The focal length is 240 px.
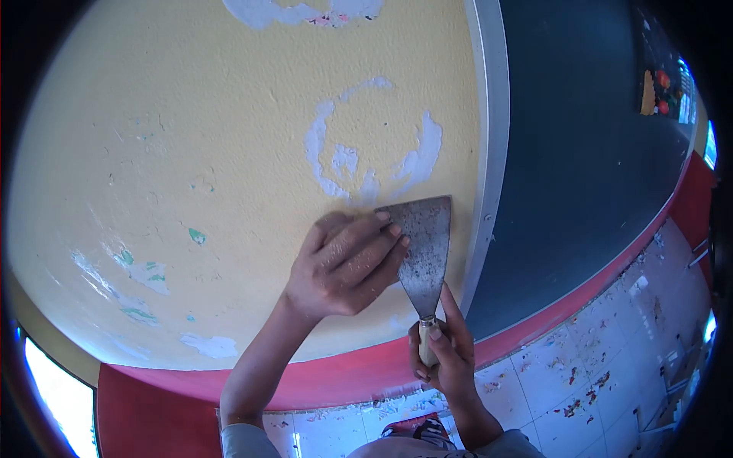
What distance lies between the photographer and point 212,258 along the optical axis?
0.206m

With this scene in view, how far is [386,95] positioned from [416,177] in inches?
2.95

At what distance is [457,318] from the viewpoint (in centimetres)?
22.3

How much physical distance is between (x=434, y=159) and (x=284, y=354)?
0.253 metres

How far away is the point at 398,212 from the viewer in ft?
0.678

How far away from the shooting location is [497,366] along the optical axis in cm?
134.9

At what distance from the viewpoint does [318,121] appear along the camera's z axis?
0.143m

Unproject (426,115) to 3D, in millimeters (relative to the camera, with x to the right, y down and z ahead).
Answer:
(44, -90, 153)

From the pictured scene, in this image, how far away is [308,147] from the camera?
0.155 m

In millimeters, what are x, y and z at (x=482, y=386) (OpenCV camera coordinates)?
(829, 1055, 1289)

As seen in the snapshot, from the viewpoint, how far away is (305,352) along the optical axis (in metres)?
0.436

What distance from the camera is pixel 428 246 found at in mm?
217

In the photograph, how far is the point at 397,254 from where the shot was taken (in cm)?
19.6

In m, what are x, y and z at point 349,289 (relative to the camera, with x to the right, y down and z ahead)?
(-0.013, 0.038, 0.173)

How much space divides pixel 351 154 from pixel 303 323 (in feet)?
0.558

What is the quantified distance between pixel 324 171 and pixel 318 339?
1.109ft

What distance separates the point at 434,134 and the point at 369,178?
6.3 cm

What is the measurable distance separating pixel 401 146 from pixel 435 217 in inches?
3.01
